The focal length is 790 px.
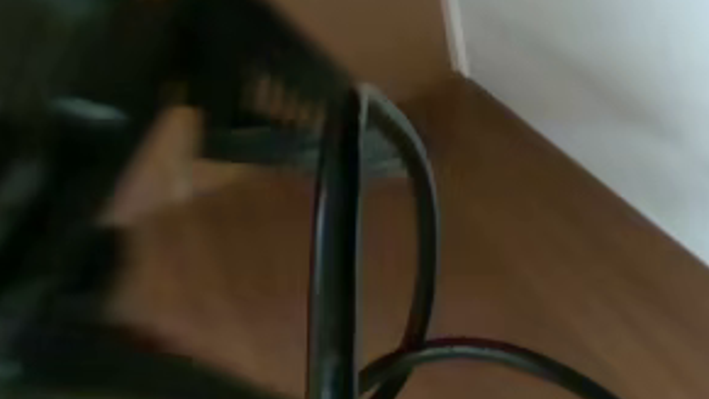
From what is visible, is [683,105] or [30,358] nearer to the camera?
[30,358]

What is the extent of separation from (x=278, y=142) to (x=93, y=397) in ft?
0.344

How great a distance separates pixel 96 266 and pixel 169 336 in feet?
2.178

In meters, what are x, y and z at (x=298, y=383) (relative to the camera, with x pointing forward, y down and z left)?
(0.770, 0.176, 0.054)

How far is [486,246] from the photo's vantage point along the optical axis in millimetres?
856

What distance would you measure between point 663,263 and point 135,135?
2.291 ft

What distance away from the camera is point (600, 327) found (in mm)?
750

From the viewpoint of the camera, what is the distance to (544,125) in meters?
0.969

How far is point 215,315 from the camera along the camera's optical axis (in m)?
0.858

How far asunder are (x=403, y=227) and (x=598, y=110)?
24.7 cm

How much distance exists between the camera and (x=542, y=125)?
976 mm

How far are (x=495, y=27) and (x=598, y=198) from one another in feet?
0.819

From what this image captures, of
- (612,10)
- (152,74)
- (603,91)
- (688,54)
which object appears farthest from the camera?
(603,91)

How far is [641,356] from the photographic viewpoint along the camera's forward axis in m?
0.719

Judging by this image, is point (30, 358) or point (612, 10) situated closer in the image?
point (30, 358)

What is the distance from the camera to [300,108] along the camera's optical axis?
9.09 inches

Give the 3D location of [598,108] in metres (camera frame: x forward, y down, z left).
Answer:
(0.841, -0.098, -0.258)

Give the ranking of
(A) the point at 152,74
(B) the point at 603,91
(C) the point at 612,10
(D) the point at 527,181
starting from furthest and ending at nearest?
(D) the point at 527,181
(B) the point at 603,91
(C) the point at 612,10
(A) the point at 152,74

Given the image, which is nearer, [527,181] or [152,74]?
[152,74]

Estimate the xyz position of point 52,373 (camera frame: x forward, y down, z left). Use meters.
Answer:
(0.163, 0.036, 0.062)

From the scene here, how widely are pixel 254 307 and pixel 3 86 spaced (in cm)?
71.5

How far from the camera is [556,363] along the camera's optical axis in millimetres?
732

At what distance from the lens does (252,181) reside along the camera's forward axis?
3.340ft
